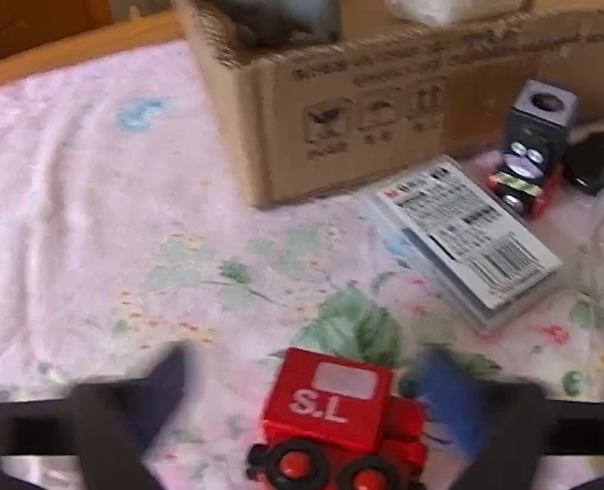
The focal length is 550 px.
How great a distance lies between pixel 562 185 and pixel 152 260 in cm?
20.8

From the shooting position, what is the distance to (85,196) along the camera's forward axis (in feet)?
0.880

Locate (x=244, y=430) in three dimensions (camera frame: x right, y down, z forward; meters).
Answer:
(-0.020, 0.065, 0.183)

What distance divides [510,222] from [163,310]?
0.506 feet

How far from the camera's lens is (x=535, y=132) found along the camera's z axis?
22.5cm

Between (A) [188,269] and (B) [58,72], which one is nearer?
(A) [188,269]

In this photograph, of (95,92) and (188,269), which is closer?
(188,269)

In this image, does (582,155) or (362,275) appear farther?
(582,155)

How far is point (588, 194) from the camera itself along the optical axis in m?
0.253

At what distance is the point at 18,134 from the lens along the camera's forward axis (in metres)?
0.309

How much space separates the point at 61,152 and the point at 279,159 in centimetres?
14.3

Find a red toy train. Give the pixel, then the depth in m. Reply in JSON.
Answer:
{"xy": [333, 429], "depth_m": 0.126}

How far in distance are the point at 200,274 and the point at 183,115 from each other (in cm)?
12.5

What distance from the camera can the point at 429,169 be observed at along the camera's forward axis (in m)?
0.255

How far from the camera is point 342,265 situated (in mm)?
232

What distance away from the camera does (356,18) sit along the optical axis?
0.371m

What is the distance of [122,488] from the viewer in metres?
0.067

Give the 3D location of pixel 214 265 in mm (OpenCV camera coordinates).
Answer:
(-38, 9, 235)
